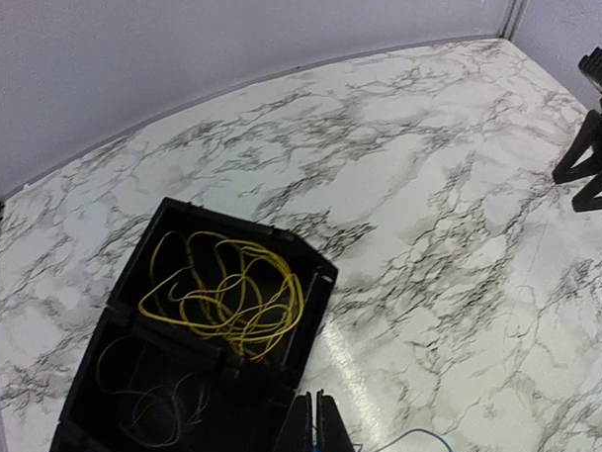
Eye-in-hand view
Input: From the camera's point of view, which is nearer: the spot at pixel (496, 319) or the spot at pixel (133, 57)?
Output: The spot at pixel (496, 319)
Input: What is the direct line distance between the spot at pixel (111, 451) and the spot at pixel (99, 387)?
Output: 6.8 cm
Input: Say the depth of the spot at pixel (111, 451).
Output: 19.4 cm
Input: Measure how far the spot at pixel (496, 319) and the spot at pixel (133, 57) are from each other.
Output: 58.9 cm
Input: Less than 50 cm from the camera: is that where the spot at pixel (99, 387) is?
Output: Yep
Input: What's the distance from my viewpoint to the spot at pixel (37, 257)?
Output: 38.3 cm
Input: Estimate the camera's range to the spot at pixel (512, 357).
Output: 28.0 cm
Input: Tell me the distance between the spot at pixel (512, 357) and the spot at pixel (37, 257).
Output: 62.1 cm
